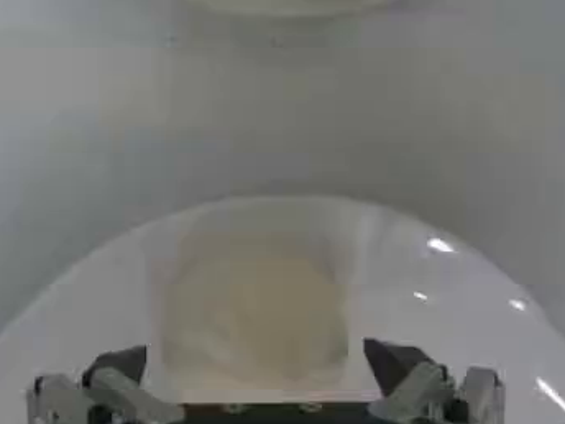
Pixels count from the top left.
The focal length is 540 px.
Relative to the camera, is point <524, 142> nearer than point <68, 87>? no
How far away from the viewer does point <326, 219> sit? About 9.1 inches.
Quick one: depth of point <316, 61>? It's about 10.3 inches away.
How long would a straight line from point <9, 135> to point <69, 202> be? Looks like 1.6 inches.
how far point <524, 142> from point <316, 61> About 4.5 inches apart.
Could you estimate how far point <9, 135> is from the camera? The depth is 9.1 inches.
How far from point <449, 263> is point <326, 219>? roughly 2.4 inches
